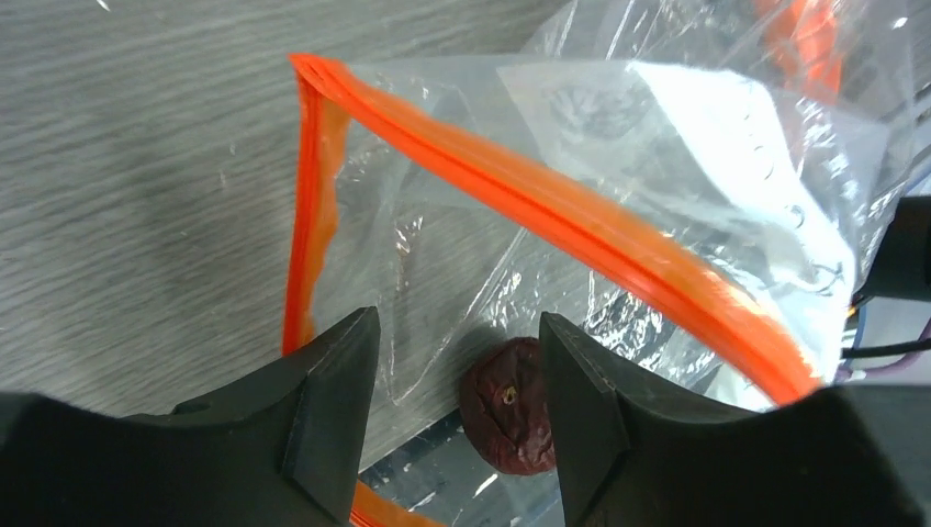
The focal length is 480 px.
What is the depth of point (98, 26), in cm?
13.4
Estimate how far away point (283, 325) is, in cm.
16.3
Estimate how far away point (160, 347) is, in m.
0.146
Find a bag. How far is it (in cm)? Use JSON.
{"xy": [651, 198], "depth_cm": 23.6}
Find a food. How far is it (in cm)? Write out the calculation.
Pixel: (502, 395)
Edge pixels: (496, 349), (513, 474)
Size in the image = sqrt((513 - 496)^2 + (474 - 349)^2) = 126 px
True size: about 4.8 cm
Distance = focal length * true size / size in the image = 480 * 4.8 / 126 = 18.3 cm
